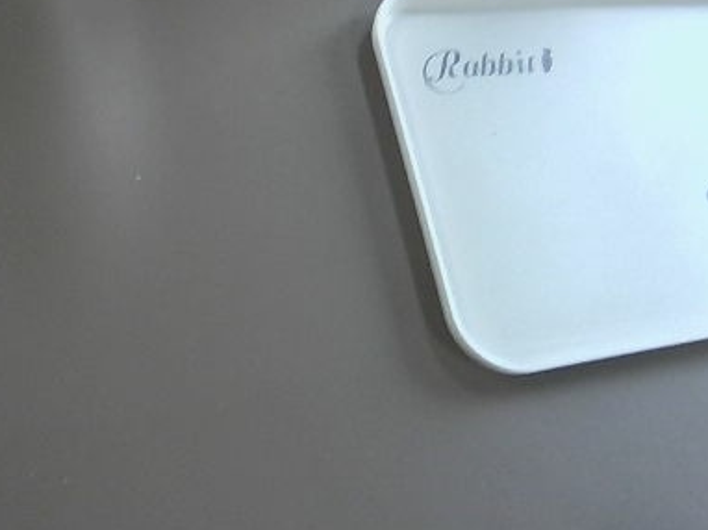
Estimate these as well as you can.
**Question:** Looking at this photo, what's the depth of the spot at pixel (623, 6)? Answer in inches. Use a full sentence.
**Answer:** The distance between the lens and the spot at pixel (623, 6) is 21.4 in.

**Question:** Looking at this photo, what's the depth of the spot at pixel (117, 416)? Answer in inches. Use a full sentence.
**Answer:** The distance between the lens and the spot at pixel (117, 416) is 14.2 in.

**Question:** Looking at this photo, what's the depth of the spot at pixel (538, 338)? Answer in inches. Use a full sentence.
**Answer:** The distance between the lens and the spot at pixel (538, 338) is 17.3 in.

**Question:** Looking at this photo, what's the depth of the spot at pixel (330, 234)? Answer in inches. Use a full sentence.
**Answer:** The distance between the lens and the spot at pixel (330, 234) is 16.6 in.

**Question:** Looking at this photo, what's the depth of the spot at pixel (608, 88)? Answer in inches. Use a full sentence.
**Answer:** The distance between the lens and the spot at pixel (608, 88) is 20.3 in.

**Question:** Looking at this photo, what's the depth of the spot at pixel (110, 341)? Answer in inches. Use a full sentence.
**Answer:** The distance between the lens and the spot at pixel (110, 341) is 14.6 in.

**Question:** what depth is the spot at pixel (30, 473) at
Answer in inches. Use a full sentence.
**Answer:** The picture puts the spot at pixel (30, 473) at a depth of 13.5 in.

